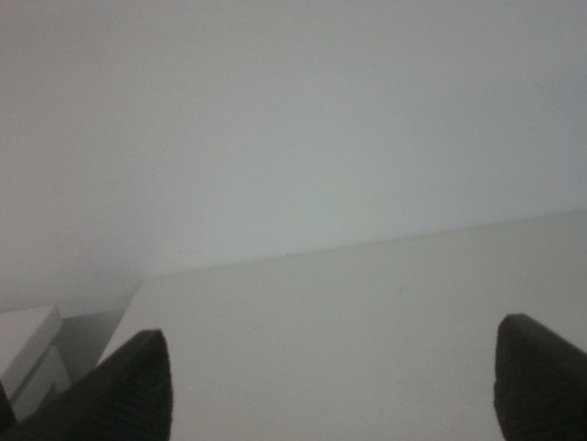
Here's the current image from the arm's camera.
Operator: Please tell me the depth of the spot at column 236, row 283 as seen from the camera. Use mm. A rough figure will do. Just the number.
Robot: 622
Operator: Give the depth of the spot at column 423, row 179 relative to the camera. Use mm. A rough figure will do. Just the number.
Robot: 620
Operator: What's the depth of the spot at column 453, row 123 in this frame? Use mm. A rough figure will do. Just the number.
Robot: 597
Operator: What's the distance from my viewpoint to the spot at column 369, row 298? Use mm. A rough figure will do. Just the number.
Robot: 536
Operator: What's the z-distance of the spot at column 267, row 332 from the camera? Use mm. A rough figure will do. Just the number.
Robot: 510
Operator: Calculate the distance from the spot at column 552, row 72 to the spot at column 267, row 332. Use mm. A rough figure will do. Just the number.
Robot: 400
